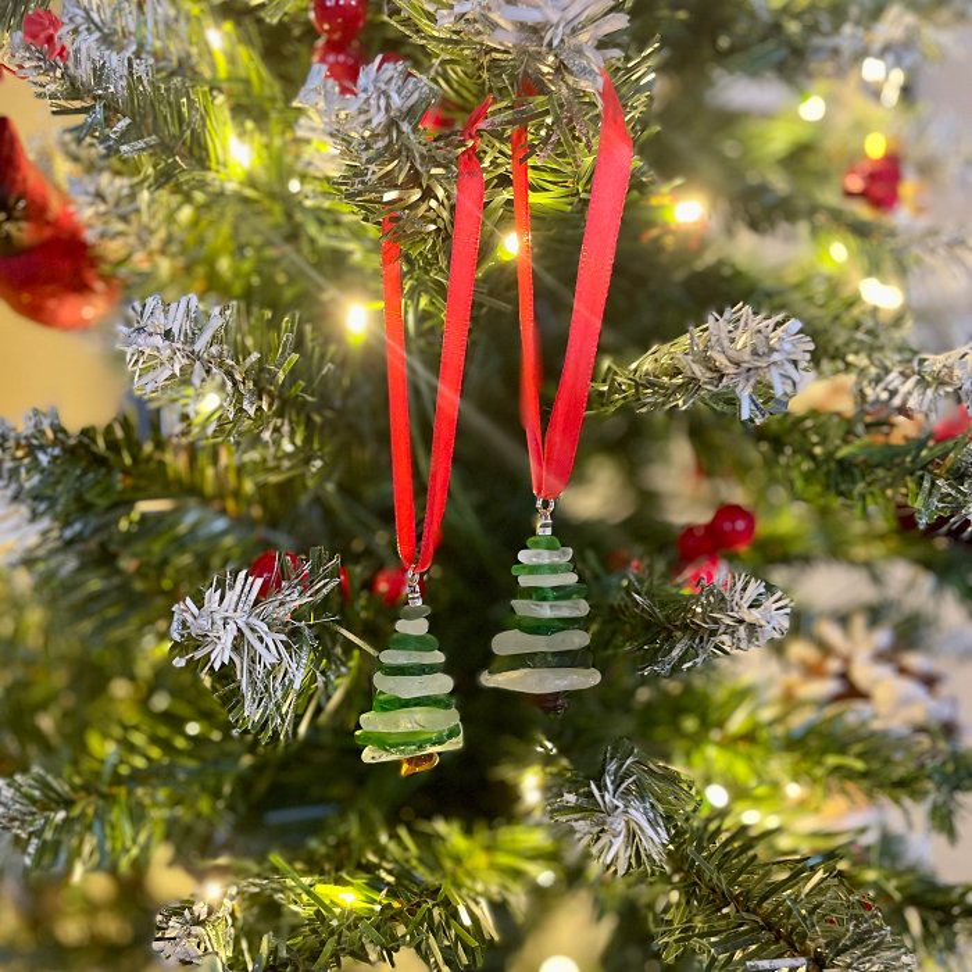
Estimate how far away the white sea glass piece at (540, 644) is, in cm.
30.5
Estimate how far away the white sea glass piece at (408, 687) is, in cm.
30.9
